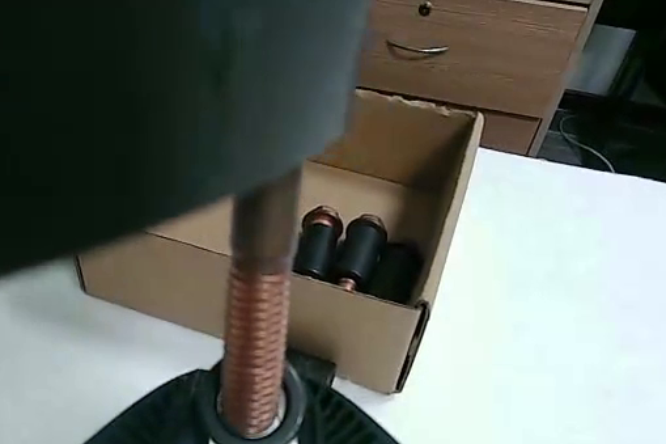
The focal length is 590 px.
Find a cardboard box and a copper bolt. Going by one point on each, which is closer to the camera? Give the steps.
Cardboard box: at (402, 160), depth ≈ 40.4 cm
Copper bolt: at (268, 267), depth ≈ 10.4 cm
Depths: 10.4 < 40.4
Closer: copper bolt
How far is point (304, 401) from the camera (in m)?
0.125
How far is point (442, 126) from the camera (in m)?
0.379
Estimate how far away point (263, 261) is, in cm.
10.4
